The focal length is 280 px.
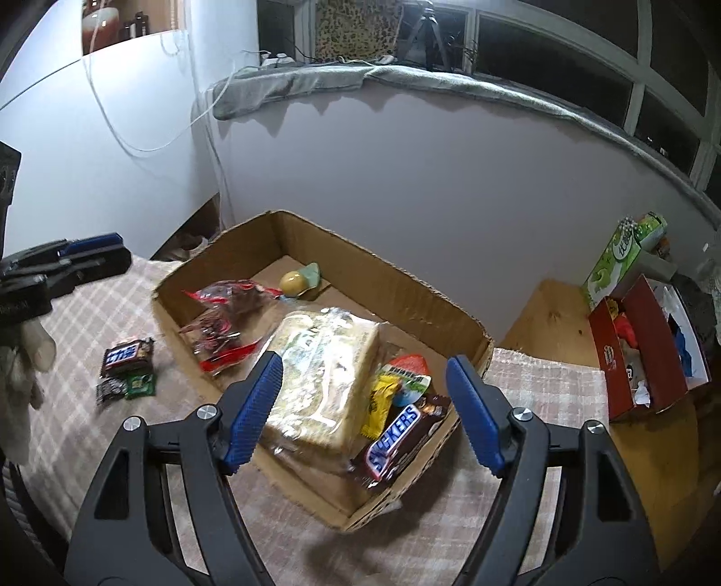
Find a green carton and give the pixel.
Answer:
[618, 262]

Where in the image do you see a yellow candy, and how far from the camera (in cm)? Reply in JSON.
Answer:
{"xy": [293, 283], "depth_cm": 26.6}

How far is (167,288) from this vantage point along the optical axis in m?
0.221

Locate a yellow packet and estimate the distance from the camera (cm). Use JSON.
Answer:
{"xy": [381, 404], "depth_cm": 17.6}

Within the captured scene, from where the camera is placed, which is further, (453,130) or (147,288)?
(453,130)

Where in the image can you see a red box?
[645,350]

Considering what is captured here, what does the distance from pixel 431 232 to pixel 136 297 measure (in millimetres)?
613

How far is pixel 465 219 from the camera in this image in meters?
0.600

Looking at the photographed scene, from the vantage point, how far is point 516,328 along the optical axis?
0.767m

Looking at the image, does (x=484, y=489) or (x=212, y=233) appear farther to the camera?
(x=212, y=233)

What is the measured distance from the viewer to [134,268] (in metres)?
0.316

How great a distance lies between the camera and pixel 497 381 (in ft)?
0.718

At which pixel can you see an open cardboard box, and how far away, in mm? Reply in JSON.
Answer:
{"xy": [419, 298], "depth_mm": 221}

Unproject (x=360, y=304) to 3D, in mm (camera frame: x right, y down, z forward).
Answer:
(-1, 19, 274)

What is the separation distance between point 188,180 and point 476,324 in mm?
746

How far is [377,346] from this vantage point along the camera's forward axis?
215mm

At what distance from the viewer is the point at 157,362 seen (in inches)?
8.84

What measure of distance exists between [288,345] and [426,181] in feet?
1.608

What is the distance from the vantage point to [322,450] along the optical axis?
0.508 ft

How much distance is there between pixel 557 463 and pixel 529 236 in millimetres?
648

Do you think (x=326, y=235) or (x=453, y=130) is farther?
(x=453, y=130)

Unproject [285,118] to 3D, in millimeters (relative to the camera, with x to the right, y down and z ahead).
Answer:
(-174, -379, 534)
